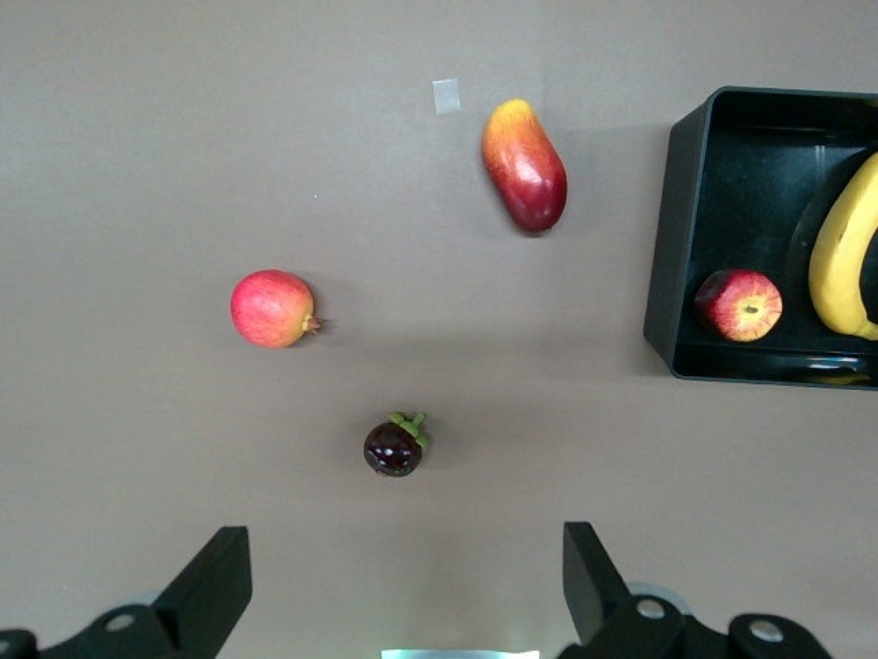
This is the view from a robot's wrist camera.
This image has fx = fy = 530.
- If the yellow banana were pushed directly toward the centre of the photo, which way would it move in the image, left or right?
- left
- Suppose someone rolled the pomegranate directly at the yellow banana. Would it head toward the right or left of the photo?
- right
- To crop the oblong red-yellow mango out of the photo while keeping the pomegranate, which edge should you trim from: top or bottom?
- top
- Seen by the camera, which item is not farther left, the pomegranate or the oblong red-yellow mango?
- the oblong red-yellow mango
